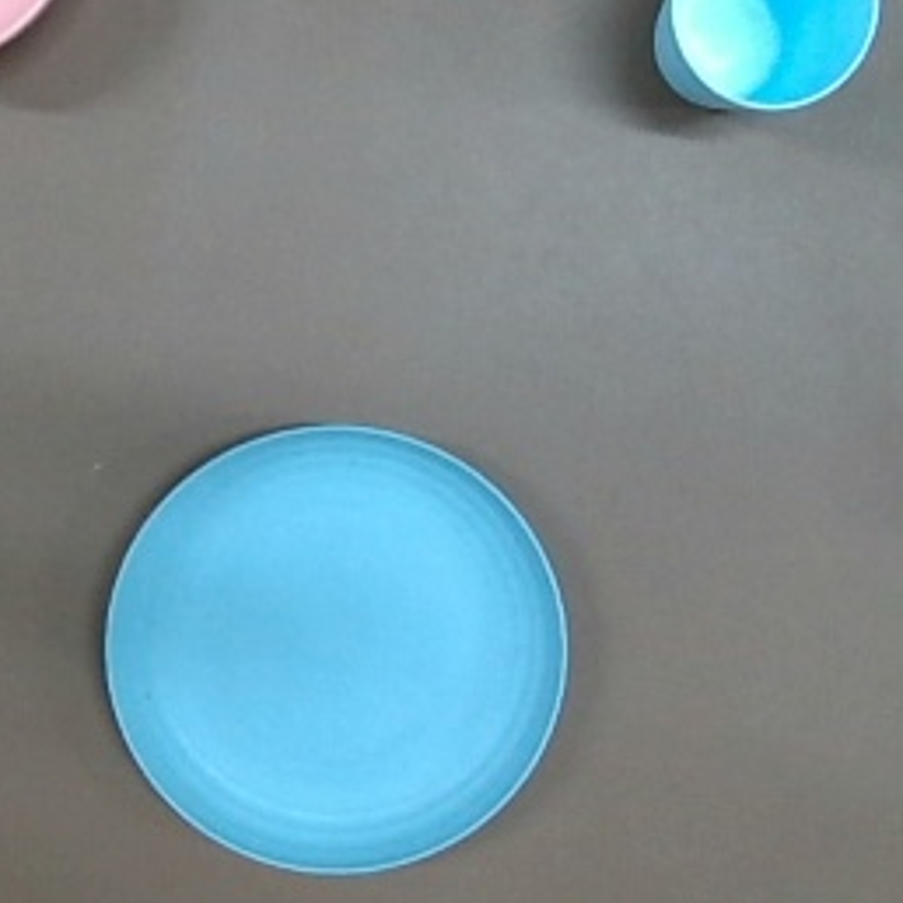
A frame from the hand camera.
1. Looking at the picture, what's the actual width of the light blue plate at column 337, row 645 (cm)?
around 20.6 cm
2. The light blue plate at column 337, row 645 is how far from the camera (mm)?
around 607 mm
